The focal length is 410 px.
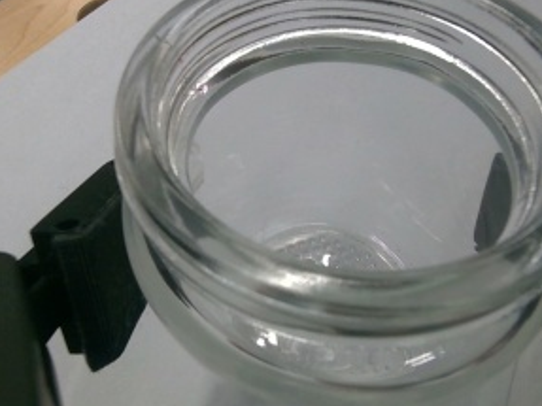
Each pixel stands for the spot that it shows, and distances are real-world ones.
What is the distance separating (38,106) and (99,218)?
0.188 m

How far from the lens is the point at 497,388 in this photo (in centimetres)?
14.3

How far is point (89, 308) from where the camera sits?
3.04 inches

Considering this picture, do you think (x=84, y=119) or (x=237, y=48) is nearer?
(x=237, y=48)

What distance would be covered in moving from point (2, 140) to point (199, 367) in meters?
0.159

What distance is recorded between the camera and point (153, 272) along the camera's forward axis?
0.079m

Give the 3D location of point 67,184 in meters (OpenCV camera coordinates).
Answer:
(-0.097, -0.009, 0.203)

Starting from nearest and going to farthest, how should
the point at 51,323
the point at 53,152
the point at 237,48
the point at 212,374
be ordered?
1. the point at 51,323
2. the point at 237,48
3. the point at 212,374
4. the point at 53,152

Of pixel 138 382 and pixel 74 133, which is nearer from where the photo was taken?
pixel 138 382

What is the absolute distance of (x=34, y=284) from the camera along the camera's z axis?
0.242 ft

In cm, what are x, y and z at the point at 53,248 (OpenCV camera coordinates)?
(-3.7, 0.8, 7.3)

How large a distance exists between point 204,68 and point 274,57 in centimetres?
2.4

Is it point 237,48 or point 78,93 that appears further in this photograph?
point 78,93

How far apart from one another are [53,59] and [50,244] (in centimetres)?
22.2

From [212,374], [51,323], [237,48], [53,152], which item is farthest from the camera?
[53,152]

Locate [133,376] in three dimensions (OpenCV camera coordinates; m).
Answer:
(-0.050, 0.064, 0.153)

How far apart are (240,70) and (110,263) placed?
72 mm

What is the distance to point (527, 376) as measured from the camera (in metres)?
0.144

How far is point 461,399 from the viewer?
141 mm

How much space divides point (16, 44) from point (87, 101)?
0.342 feet

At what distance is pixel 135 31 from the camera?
0.873 feet

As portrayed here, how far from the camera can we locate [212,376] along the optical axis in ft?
0.495

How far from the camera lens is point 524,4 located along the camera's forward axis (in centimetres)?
27.7
